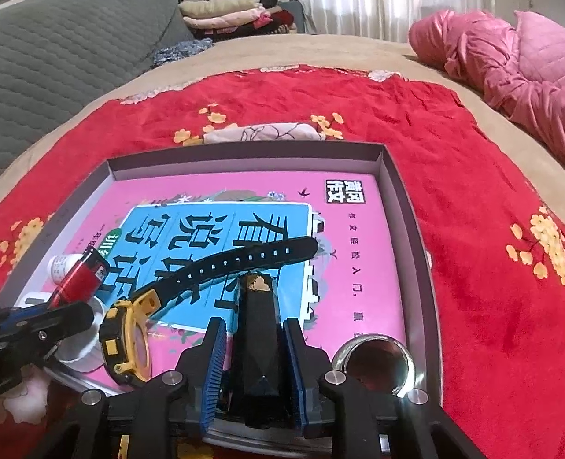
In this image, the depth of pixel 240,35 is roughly 139.2 cm.
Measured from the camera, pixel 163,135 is 32.2 cm away.
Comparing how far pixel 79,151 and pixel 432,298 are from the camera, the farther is pixel 79,151.
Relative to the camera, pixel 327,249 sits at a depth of 17.8 cm.
